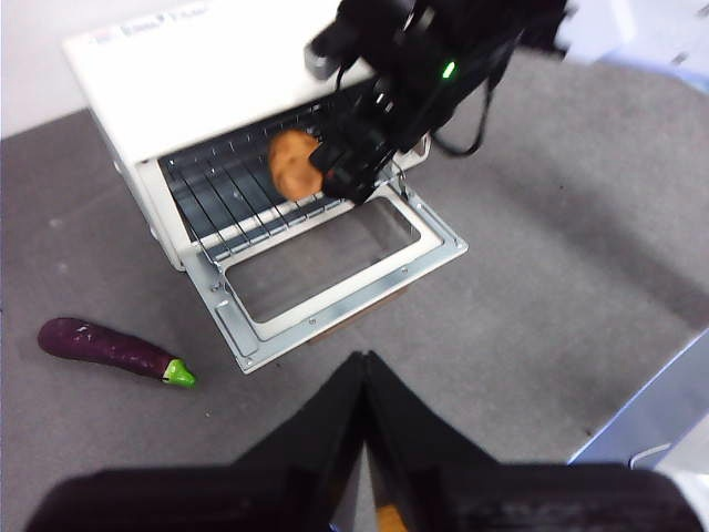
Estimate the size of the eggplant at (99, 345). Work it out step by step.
Actual size: about 15.4 cm
Edges: (40, 331), (185, 366)
Size in pixels = sqrt((185 - 40)^2 + (366 - 331)^2) = 149 px
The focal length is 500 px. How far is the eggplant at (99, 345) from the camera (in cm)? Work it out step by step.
Distance = focal length * actual size / size in pixels = 500 * 15.4 / 149 = 51.7 cm
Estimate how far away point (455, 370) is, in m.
0.550
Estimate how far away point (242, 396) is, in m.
0.525
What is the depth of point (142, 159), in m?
0.429
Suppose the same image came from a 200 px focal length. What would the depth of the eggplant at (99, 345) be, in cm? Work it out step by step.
Distance = focal length * actual size / size in pixels = 200 * 15.4 / 149 = 20.7 cm
